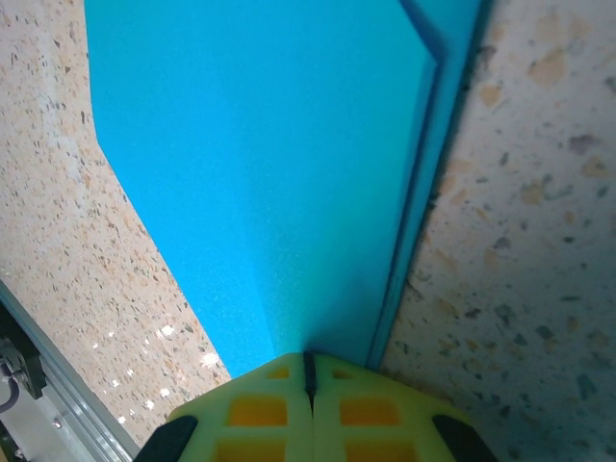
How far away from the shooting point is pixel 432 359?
7.2 centimetres

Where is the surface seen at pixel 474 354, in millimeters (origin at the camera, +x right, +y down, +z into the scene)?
(29, 21, 66)

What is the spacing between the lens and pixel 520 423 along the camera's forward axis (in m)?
0.07

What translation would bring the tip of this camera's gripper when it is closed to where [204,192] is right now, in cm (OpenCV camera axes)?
(-2.7, -4.5, 0.1)

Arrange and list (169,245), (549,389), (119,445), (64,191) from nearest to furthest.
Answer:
1. (549,389)
2. (169,245)
3. (64,191)
4. (119,445)

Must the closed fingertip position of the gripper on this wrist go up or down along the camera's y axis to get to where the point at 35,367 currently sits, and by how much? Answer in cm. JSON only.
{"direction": "down", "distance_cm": 7.1}

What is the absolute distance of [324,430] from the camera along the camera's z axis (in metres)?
0.06

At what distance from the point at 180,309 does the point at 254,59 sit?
0.284 ft

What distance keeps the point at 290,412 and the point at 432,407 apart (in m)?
0.03

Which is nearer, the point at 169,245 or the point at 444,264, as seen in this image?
the point at 444,264

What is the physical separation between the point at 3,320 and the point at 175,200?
0.30m

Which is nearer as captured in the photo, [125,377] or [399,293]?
[399,293]

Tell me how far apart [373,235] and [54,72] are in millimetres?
122

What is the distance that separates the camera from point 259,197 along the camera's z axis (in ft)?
0.27

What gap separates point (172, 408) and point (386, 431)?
0.437 feet

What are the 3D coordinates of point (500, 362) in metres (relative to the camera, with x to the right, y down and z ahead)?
(0.032, 0.022, 0.064)

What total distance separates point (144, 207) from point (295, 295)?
0.198 ft

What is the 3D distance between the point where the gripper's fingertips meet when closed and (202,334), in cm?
4.7

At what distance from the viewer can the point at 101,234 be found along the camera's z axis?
0.14 metres

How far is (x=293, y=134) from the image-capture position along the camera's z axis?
0.07 metres

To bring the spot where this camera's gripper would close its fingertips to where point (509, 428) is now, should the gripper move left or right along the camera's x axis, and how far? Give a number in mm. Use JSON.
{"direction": "right", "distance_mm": 35}

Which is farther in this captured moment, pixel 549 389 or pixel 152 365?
pixel 152 365

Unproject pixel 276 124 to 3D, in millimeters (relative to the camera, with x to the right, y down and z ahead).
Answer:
(-6, -21, 73)

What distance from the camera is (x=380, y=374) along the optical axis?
8.2cm

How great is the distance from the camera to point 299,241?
80 mm

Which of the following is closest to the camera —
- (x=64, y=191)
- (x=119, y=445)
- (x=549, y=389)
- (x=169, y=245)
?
(x=549, y=389)

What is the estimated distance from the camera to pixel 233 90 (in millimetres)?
77
